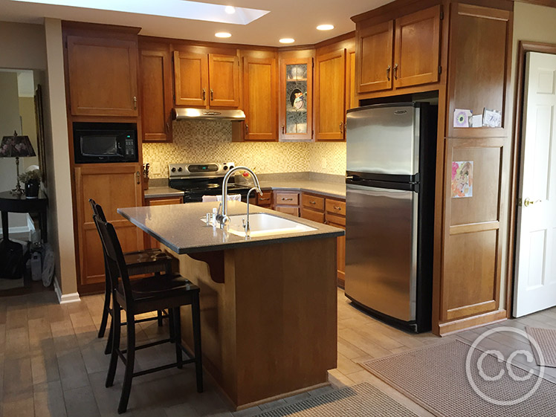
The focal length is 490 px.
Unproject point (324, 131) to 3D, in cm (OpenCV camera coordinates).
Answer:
(49, -80, 516)

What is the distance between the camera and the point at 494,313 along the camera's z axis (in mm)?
3809

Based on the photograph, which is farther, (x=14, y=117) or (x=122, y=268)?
(x=14, y=117)

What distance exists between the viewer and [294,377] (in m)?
2.76

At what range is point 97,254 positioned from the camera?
449cm

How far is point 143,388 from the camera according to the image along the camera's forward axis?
9.30 ft

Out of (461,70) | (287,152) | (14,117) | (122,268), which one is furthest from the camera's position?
(14,117)

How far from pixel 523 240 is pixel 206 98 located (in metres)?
3.25

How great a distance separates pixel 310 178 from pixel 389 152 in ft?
8.41

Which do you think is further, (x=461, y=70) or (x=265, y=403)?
(x=461, y=70)

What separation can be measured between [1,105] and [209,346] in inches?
240

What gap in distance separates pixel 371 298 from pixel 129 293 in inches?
80.5

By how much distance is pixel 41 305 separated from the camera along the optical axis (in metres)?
4.32

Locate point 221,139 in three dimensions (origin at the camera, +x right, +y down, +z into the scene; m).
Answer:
(-0.64, -0.79, 5.62)

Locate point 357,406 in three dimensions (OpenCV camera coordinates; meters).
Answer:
(0.43, 1.06, 2.64)

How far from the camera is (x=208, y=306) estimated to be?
293 cm

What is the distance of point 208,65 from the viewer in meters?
5.05

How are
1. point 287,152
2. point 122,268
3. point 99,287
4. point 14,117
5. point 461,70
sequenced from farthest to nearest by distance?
1. point 14,117
2. point 287,152
3. point 99,287
4. point 461,70
5. point 122,268

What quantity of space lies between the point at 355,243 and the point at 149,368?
185cm

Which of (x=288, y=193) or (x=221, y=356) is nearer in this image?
(x=221, y=356)

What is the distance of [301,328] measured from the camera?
108 inches

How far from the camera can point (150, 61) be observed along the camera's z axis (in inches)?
189

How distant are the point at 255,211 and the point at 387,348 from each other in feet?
4.29
